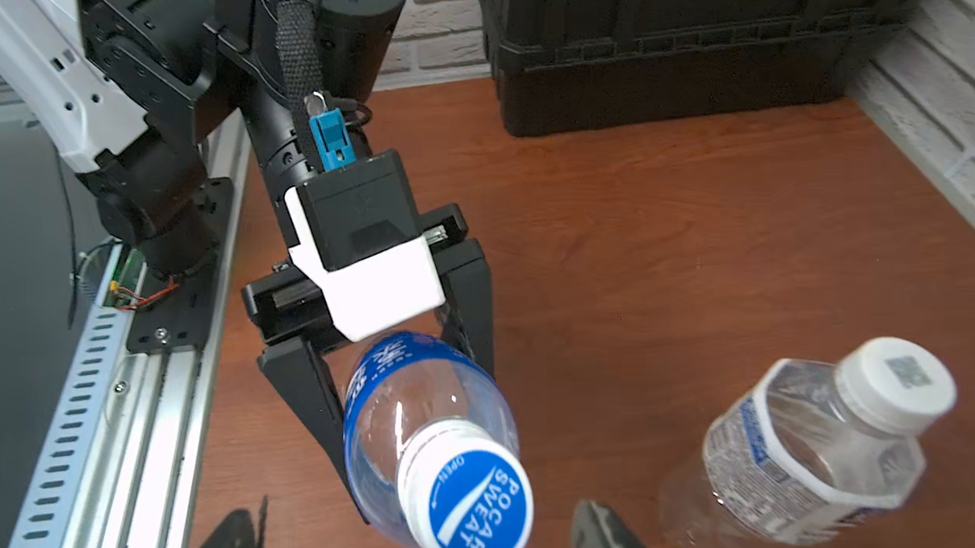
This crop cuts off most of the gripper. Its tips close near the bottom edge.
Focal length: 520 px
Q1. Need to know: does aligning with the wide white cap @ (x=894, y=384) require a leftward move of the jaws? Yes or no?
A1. No

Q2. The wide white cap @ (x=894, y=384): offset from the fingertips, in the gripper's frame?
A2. Right: 17.2 cm / down: 4.1 cm / forward: 8.8 cm

